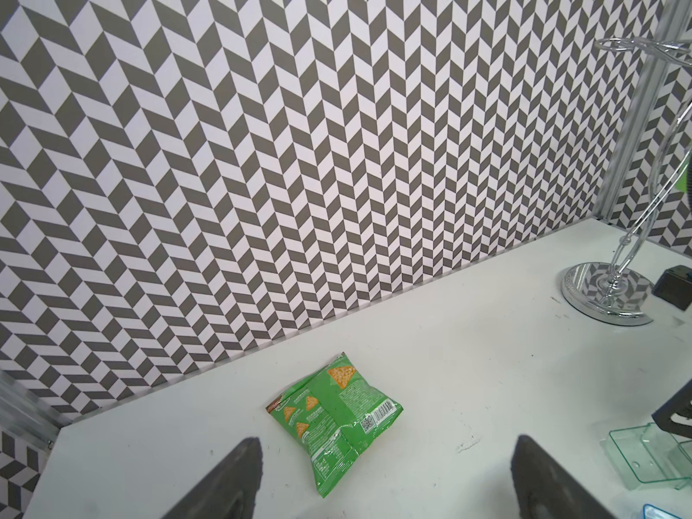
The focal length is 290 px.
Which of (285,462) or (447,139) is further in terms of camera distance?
(447,139)

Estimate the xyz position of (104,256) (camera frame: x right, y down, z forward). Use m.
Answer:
(-0.313, -0.001, 0.407)

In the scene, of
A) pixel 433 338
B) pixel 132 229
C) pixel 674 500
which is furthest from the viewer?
pixel 433 338

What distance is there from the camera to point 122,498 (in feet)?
1.208

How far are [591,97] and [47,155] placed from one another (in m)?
0.841

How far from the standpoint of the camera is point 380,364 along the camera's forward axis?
0.455 meters

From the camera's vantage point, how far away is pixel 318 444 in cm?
33.6

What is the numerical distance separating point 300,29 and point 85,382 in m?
0.562

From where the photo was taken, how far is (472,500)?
0.957 feet

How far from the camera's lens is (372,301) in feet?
1.937

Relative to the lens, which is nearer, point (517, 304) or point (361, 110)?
point (361, 110)

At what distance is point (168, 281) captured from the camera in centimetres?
44.7

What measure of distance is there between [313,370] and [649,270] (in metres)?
0.671

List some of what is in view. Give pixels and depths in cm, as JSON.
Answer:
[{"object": "snack bag", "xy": [335, 418], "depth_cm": 35.4}]

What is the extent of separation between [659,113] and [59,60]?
95.2 cm

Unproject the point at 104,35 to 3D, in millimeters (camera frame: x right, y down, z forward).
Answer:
(-233, -203, 318)

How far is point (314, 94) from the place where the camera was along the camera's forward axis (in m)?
0.398

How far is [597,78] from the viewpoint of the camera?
1.739 ft
